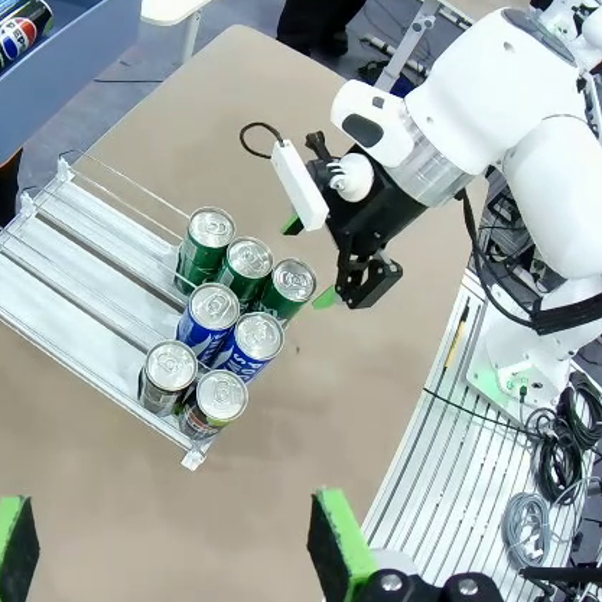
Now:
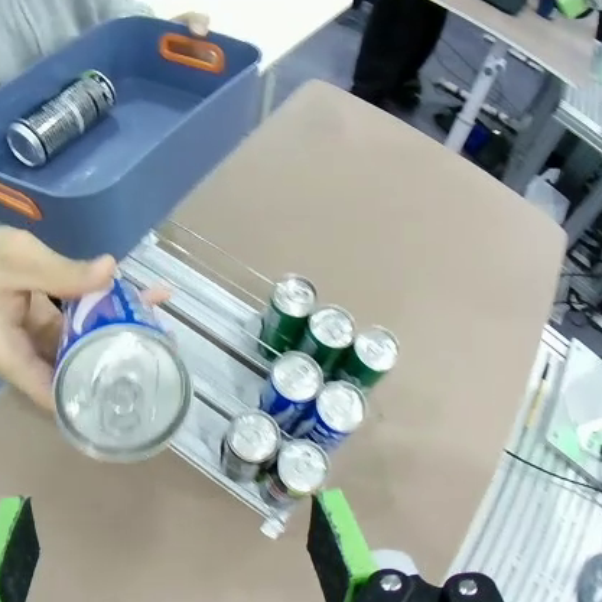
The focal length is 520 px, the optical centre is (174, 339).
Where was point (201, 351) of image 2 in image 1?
[117, 286]
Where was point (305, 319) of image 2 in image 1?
[222, 250]
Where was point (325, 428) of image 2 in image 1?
[243, 357]
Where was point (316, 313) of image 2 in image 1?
[233, 245]
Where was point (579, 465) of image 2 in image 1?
[500, 406]
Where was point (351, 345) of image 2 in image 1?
[268, 277]
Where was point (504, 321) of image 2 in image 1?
[423, 261]
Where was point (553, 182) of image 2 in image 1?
hidden
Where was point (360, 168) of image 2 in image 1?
[280, 110]
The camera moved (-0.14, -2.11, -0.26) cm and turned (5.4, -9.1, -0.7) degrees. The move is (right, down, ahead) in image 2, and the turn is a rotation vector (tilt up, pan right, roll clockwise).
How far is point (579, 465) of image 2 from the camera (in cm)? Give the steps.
In image 1: (500, 406)
Lens distortion: too large to triangulate
Depth ~ 70.7 cm
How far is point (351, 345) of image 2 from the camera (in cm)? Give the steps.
In image 1: (268, 277)
Lens distortion: too large to triangulate
Depth ~ 52.9 cm
